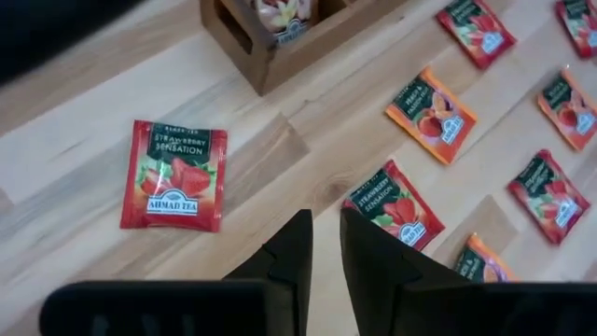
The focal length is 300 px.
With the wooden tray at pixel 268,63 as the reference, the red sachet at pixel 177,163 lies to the left in the picture.
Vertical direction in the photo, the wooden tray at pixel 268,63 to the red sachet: down.
